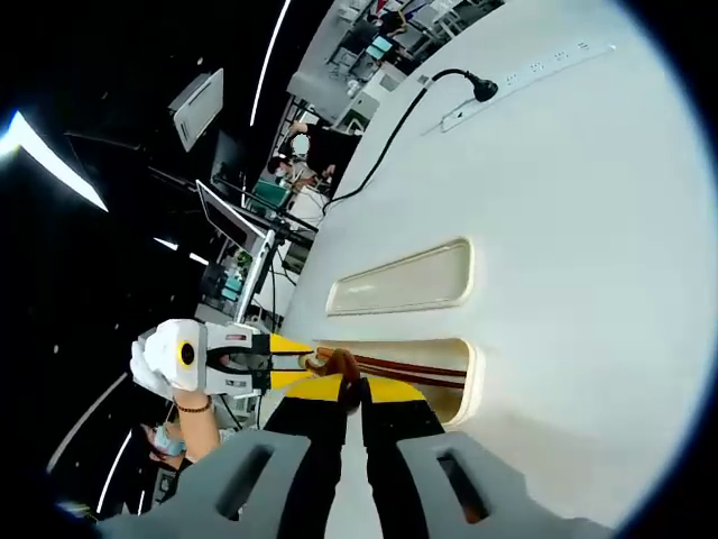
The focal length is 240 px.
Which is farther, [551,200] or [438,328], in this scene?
[438,328]

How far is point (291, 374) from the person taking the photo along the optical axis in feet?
0.729

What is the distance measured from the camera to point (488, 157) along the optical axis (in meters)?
0.178

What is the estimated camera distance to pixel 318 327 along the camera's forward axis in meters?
0.355

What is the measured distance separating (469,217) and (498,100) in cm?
16.8

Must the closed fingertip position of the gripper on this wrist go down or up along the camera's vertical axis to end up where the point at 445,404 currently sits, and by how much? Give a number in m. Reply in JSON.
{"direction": "down", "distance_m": 0.029}

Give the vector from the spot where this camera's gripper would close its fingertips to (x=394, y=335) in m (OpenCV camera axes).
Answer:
(0.023, 0.003, 0.072)

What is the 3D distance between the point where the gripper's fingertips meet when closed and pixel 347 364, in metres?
0.017

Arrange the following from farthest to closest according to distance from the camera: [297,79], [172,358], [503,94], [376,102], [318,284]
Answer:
1. [297,79]
2. [376,102]
3. [318,284]
4. [503,94]
5. [172,358]

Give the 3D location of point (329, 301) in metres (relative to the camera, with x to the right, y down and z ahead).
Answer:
(-0.039, 0.049, 0.348)

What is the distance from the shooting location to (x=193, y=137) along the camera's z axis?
2.252 metres

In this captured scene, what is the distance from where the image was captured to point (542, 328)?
0.307 ft

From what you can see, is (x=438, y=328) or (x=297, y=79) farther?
(x=297, y=79)

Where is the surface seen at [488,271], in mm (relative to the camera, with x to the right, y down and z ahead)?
(90, 2, 142)

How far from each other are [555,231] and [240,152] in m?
1.941

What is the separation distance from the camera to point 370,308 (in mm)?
250

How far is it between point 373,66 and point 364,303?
15.194ft

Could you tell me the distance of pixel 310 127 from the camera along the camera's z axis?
195.9 cm

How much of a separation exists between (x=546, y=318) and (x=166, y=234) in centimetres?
454.4

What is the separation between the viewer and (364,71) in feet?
10.813

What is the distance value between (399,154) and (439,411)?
0.377 metres

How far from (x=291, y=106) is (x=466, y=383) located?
5.954 meters

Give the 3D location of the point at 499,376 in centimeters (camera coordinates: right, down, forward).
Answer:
(8.0, 6.0, 10.4)

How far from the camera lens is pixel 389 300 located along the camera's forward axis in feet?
0.745

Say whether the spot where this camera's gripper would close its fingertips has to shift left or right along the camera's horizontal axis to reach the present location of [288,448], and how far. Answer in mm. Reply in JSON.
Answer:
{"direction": "left", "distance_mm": 30}

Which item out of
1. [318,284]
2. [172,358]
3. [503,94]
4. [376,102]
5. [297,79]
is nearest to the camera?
[172,358]

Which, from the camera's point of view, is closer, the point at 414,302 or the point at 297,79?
the point at 414,302
